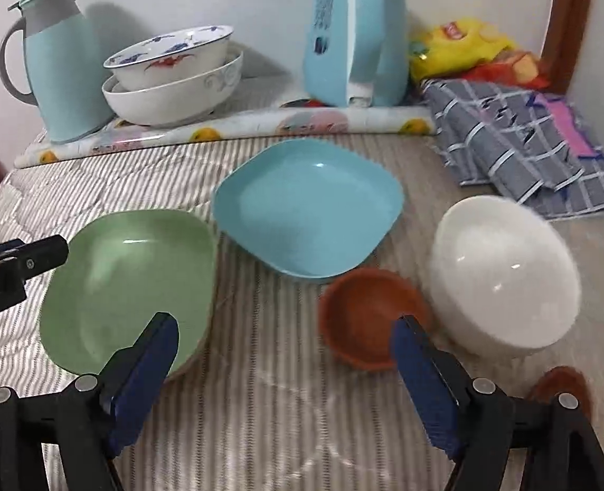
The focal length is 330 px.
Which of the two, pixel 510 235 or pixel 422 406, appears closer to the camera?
pixel 422 406

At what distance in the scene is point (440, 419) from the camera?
7.4 cm

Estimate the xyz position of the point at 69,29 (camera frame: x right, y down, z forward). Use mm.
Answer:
(-313, -292, 282)

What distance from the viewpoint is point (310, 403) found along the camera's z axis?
192mm

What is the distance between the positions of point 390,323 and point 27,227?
1.318ft

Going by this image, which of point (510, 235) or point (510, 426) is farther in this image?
point (510, 235)

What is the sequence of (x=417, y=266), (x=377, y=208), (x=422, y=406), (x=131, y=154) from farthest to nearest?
(x=131, y=154)
(x=377, y=208)
(x=417, y=266)
(x=422, y=406)

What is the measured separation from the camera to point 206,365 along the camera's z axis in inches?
8.15

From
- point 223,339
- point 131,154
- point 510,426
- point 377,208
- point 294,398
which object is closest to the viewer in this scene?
point 510,426

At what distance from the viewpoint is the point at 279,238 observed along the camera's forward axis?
266mm

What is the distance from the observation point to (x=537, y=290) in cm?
20.4

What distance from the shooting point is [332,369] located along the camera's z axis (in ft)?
0.675

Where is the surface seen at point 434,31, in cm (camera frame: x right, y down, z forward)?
(21.0, -32.7, 39.3)

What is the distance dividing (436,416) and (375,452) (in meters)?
0.125

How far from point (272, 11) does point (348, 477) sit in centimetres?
56.0

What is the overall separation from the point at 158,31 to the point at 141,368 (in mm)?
528

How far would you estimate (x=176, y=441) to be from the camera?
17.3cm

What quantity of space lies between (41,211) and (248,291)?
28.9 cm

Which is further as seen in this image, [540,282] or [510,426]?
[540,282]

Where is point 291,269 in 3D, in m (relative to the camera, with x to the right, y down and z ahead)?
(-0.008, 0.018, 0.242)

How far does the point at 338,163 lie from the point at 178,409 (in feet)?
0.826

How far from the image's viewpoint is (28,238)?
0.906ft

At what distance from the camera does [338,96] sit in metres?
0.372
